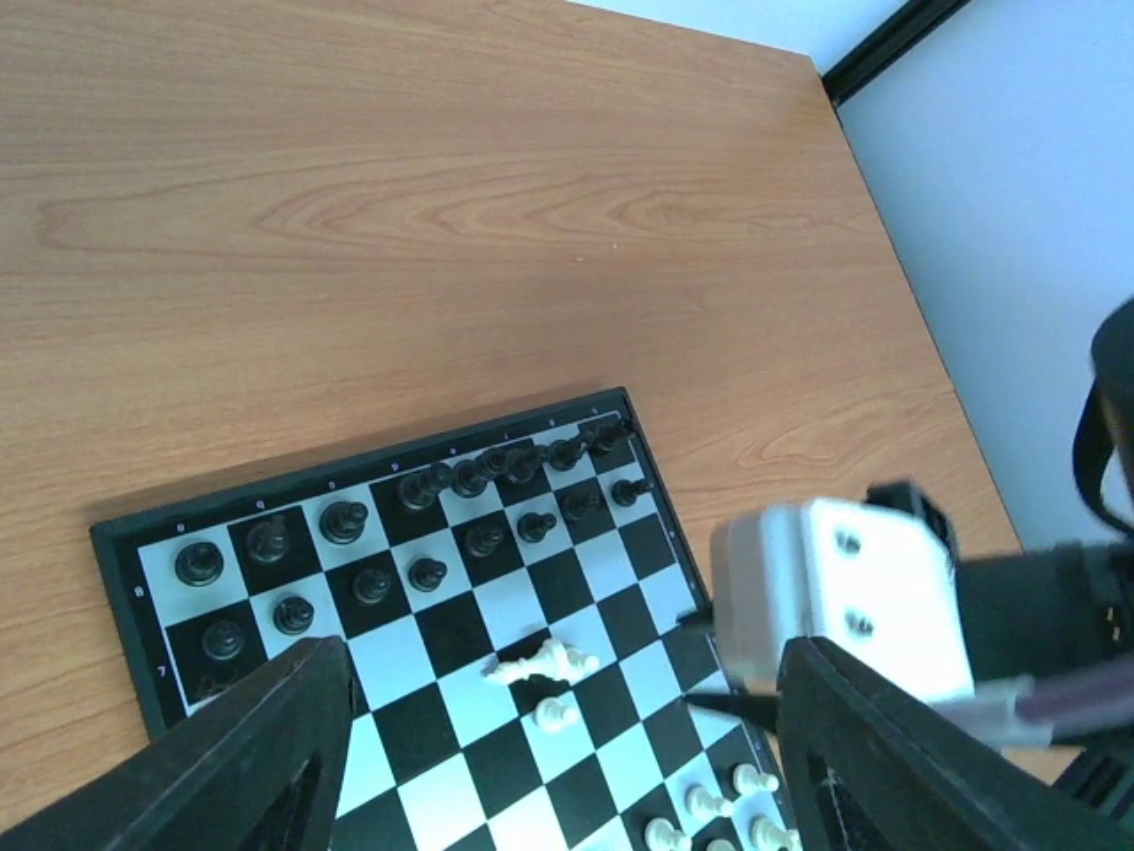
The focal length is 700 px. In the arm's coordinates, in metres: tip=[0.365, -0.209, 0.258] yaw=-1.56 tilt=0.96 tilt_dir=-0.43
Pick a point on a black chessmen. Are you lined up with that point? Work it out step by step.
Black chessmen: at (199, 566)
Spot straight below the gripper: (262, 704)
Error right in the picture ≈ -0.035 m
Error up in the picture ≈ 0.051 m
Picture right, in the arm's axes = (cos(yaw), sin(yaw)) = (cos(-1.56), sin(-1.56)) = (0.011, -1.000)
Picture up, in the arm's axes = (-sin(yaw), cos(yaw)) = (1.000, 0.011)
Move = error right × picture right + error up × picture up = -0.035 × (0.011, -1.000) + 0.051 × (1.000, 0.011) = (0.051, 0.036) m
Target = tip + move = (0.365, -0.209) + (0.051, 0.036) = (0.416, -0.173) m
Length of the move = √(0.051² + 0.036²) = 0.062 m
Lined up (within 0.02 m)? 0.062 ≥ 0.02, so no
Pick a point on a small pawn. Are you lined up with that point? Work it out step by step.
Small pawn: at (750, 780)
Spot straight below the gripper: (262, 704)
Error right in the picture ≈ 0.253 m
Error up in the picture ≈ -0.037 m
Picture right, in the arm's axes = (cos(yaw), sin(yaw)) = (cos(-1.56), sin(-1.56)) = (0.011, -1.000)
Picture up, in the arm's axes = (-sin(yaw), cos(yaw)) = (1.000, 0.011)
Move = error right × picture right + error up × picture up = 0.253 × (0.011, -1.000) + (-0.037) × (1.000, 0.011) = (-0.034, -0.253) m
Target = tip + move = (0.365, -0.209) + (-0.034, -0.253) = (0.331, -0.462) m
Length of the move = √((-0.034)² + (-0.253)²) = 0.255 m
Lined up (within 0.02 m)? 0.255 ≥ 0.02, so no
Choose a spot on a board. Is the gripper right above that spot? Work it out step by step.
Board: at (450, 743)
Spot straight below the gripper: (262, 704)
Error right in the picture ≈ 0.079 m
Error up in the picture ≈ -0.015 m
Picture right, in the arm's axes = (cos(yaw), sin(yaw)) = (cos(-1.56), sin(-1.56)) = (0.011, -1.000)
Picture up, in the arm's axes = (-sin(yaw), cos(yaw)) = (1.000, 0.011)
Move = error right × picture right + error up × picture up = 0.079 × (0.011, -1.000) + (-0.015) × (1.000, 0.011) = (-0.014, -0.079) m
Target = tip + move = (0.365, -0.209) + (-0.014, -0.079) = (0.351, -0.288) m
Length of the move = √((-0.014)² + (-0.079)²) = 0.080 m
Lined up (within 0.02 m)? 0.080 ≥ 0.02, so no
